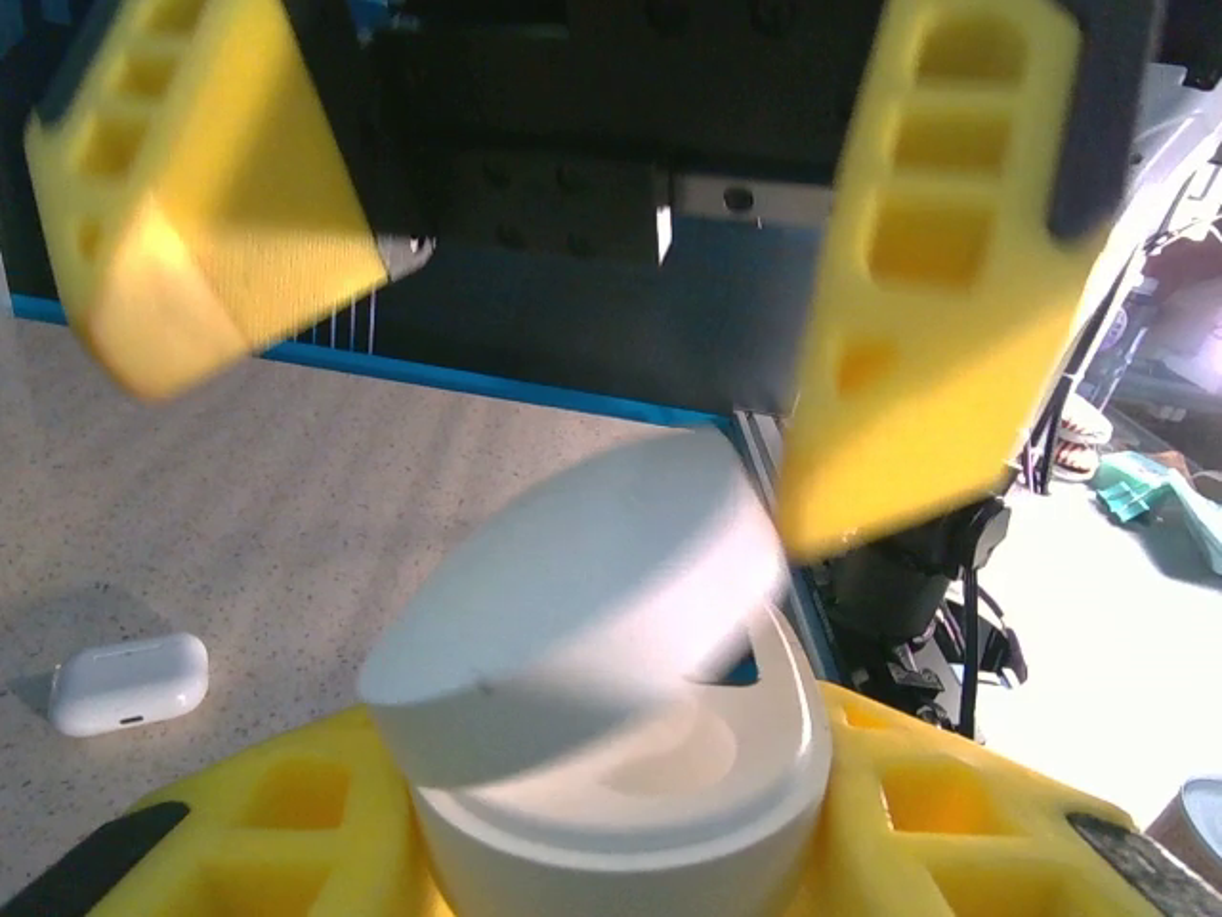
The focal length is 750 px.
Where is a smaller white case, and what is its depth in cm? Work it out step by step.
Pixel: (138, 682)
Opposite edges: (121, 644), (135, 725)
Size in the image = √((135 - 121)² + (725 - 644)²) = 82 px
Actual size ≈ 3.7 cm
Distance = focal length × actual size / size in the image = 750 × 3.7 / 82 = 33.8 cm
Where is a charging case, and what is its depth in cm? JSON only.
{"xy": [592, 774], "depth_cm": 6.2}
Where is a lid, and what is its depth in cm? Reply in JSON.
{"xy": [613, 583], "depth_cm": 5.9}
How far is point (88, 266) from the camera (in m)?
0.09
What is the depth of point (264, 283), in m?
0.11
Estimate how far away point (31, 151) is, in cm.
10.2
